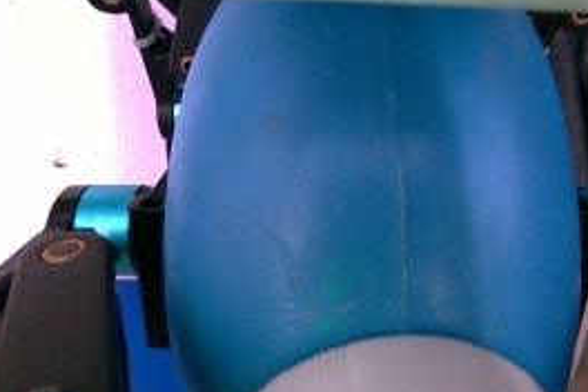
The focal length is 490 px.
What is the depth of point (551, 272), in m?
0.07
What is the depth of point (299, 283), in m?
0.06
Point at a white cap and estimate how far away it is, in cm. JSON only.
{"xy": [399, 377], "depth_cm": 5.5}
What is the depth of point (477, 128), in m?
0.06
